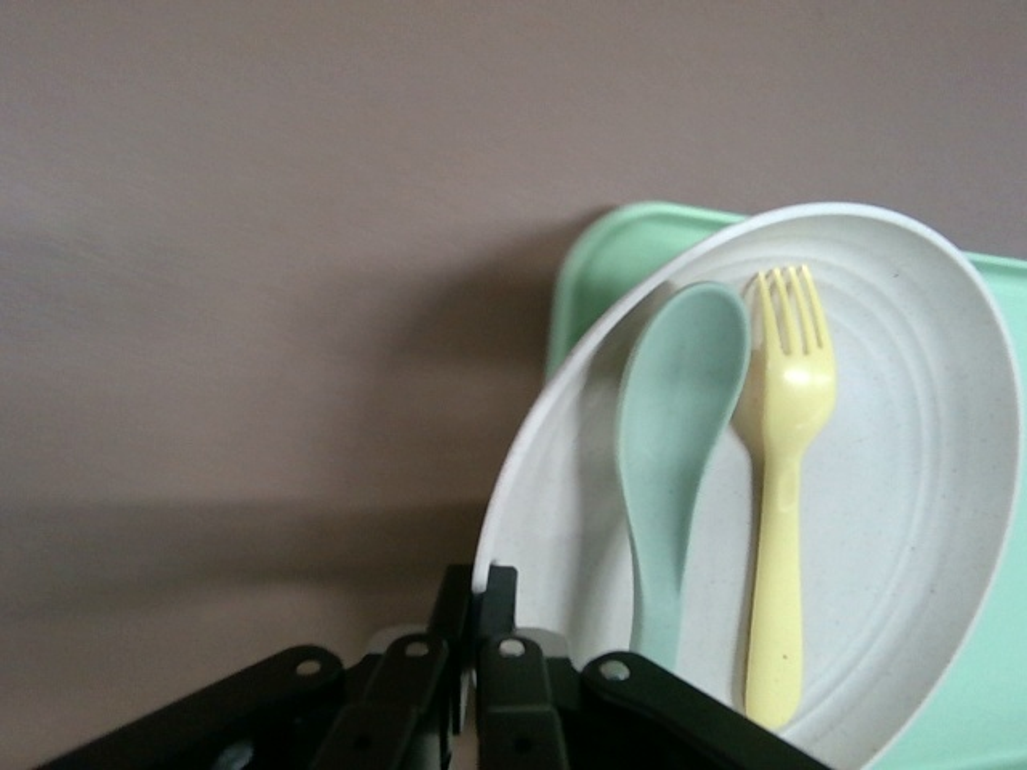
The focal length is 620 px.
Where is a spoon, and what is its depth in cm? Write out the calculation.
Position in the image: (682, 380)
Endpoints: (633, 583), (707, 282)
Apparent span = sqrt((707 - 633)^2 + (583 - 282)^2) = 310 px
Physical span ≈ 8.4 cm
Depth = focal length * physical span / apparent span = 620 * 8.4 / 310 = 16.8 cm
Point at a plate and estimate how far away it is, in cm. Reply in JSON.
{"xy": [910, 466], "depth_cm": 21.1}
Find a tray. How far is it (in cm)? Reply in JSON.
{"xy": [971, 725], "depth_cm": 31.3}
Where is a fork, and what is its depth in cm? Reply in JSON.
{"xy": [787, 408], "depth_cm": 18.2}
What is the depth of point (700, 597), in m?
0.198
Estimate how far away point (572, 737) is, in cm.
10.9
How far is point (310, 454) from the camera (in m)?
0.197
